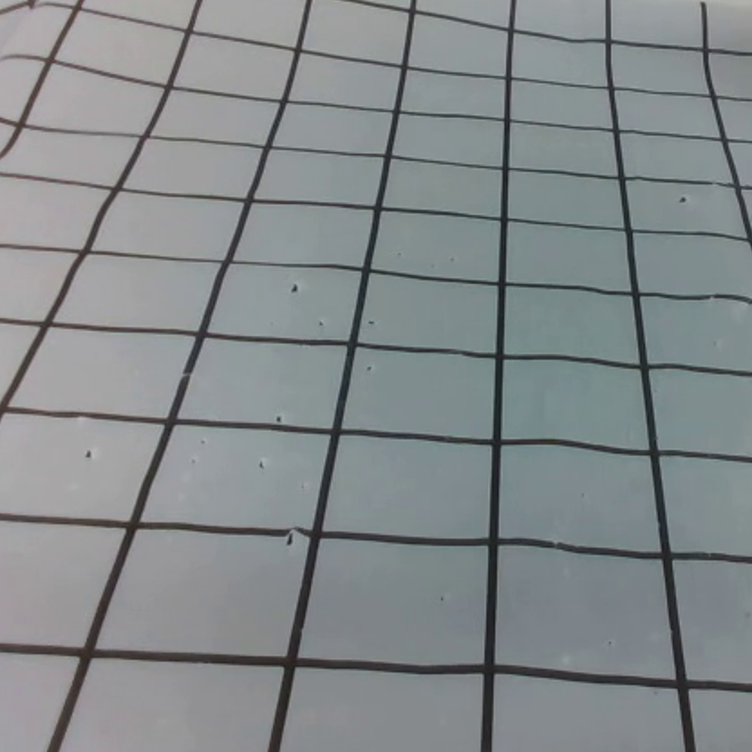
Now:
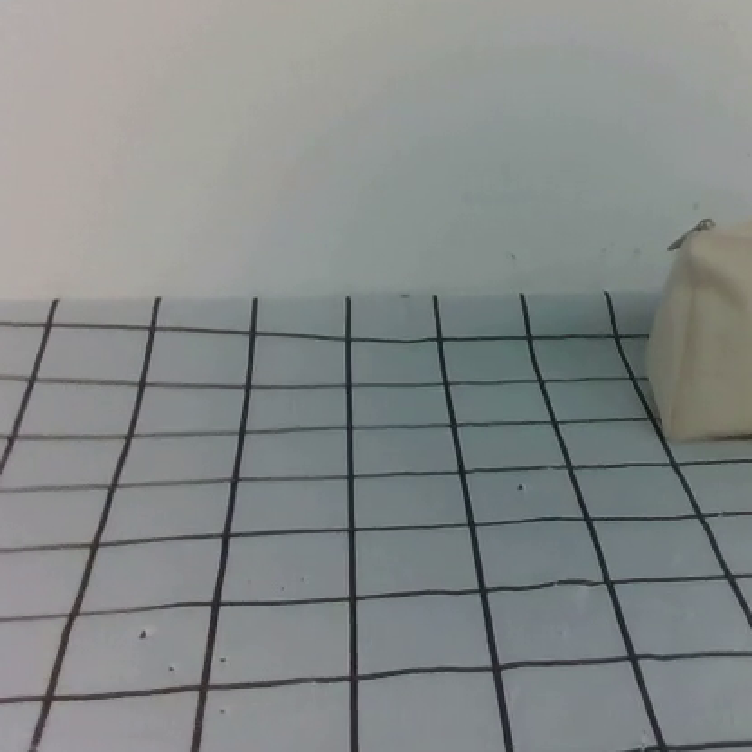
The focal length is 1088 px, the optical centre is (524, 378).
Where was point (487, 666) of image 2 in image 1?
[635, 363]
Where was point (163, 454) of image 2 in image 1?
[317, 123]
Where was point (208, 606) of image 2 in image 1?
[359, 271]
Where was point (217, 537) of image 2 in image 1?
[369, 209]
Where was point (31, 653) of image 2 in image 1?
[185, 291]
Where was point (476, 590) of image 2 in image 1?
[628, 292]
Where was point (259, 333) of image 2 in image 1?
[419, 12]
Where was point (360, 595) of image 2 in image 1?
[510, 282]
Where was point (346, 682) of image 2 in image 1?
[492, 359]
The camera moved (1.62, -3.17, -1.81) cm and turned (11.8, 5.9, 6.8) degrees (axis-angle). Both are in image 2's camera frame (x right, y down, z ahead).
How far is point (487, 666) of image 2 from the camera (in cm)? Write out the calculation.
In image 1: (635, 363)
Lens distortion: small
Corrected for the turn = (635, 363) rotated by (-11.8, -5.9, -6.8) degrees = (534, 582)
Disparity in y = 582 − 666 = -84 px
Pixels from centre = 582 − 378 = 204 px
Depth = (focal length × move down − pixels from centre × move ahead) ÷ disparity = (1088 × (-3.17) − 204 × (-1.81)) ÷ (-84) = (-3448.96 − (-369.24)) ÷ (-84) = -3079.72 ÷ (-84) = 36.7 cm
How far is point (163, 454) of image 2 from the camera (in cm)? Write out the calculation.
In image 1: (317, 123)
Lens distortion: small
Corrected for the turn = (317, 123) rotated by (-11.8, -5.9, -6.8) degrees = (189, 380)
Disparity in y = 380 − 454 = -74 px
Pixels from centre = 380 − 378 = 2 px
Depth = (focal length × move down − pixels from centre × move ahead) ÷ disparity = (1088 × (-3.17) − 2 × (-1.81)) ÷ (-74) = (-3448.96 − (-3.62)) ÷ (-74) = -3445.34 ÷ (-74) = 46.6 cm
